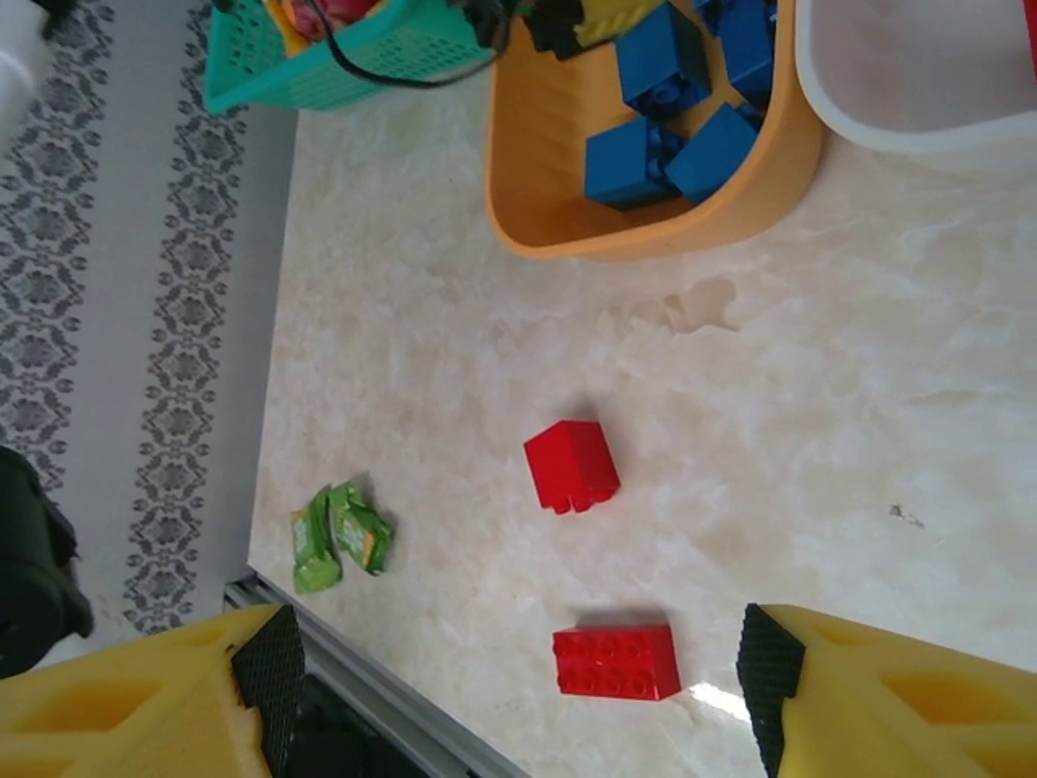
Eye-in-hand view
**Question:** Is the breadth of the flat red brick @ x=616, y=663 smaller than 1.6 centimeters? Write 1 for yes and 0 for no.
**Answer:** 0

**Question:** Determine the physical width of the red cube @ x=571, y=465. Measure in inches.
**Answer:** That'd be about 1.7 inches.

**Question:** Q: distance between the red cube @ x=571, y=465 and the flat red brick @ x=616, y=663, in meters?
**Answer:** Close to 0.099 meters.

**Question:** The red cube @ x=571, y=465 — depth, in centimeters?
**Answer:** That's 32.7 centimeters.

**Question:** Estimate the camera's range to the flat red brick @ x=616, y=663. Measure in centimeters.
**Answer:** It's about 31.2 centimeters away.

